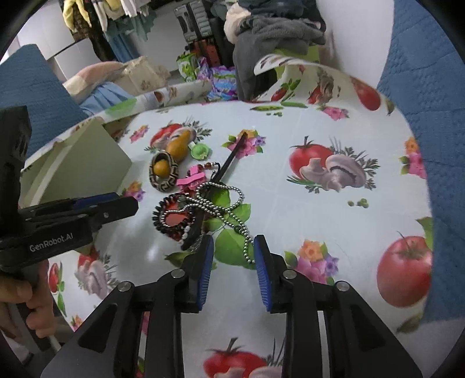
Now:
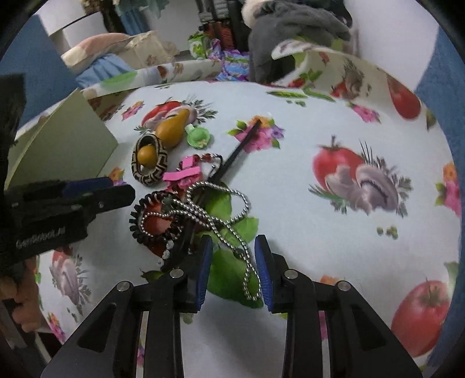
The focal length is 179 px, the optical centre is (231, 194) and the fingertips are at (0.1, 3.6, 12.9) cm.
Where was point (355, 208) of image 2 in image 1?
[326, 189]
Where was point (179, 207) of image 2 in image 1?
[191, 202]
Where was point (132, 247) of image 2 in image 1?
[156, 238]
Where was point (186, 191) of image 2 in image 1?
[195, 190]
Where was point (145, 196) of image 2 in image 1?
[163, 199]
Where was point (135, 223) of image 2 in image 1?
[157, 219]
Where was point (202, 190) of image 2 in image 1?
[207, 188]
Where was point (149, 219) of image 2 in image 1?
[168, 216]
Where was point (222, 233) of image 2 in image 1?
[225, 217]
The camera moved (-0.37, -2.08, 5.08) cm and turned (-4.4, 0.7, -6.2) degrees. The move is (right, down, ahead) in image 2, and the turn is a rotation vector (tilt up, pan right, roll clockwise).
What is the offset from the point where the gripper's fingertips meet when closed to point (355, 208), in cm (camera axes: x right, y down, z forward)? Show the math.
Match in image 1: (326, 189)
Lens distortion: too large to triangulate
Depth ≈ 12.7 cm
Right of the camera ≈ 10.7 cm
Down from the camera ≈ 1.3 cm
Offset = (right, down, depth) - fingertips = (10.7, 1.3, 12.7) - (0.1, 3.6, 12.9) = (10.6, -2.3, -0.2) cm
Between the fingers? no
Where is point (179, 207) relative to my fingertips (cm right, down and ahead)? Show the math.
Match in image 1: (191, 202)
Lens distortion: small
Corrected for the turn = (191, 202) rotated by (4.4, -0.7, 6.2) degrees = (189, 184)
Parallax in y = 184 - 207 = -23 px
Pixels from centre = 184 - 194 = -10 px
Depth = (focal length * move down - pixels from centre * move ahead) / parallax = (179 * (-2.08) - (-10) * 5.08) / (-23) = (-372.32 - (-50.8)) / (-23) = -321.52 / (-23) = 14.0 cm
Right of the camera ≈ -4.2 cm
Down from the camera ≈ 1.1 cm
Offset = (right, down, depth) - fingertips = (-4.2, 1.1, 14.0) - (0.1, 3.6, 12.9) = (-4.3, -2.5, 1.1) cm
Between the fingers? no
